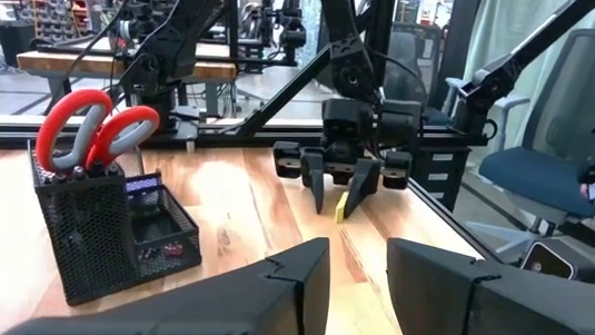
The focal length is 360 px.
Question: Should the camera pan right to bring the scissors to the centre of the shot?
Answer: no

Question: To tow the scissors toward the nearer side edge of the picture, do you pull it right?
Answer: no

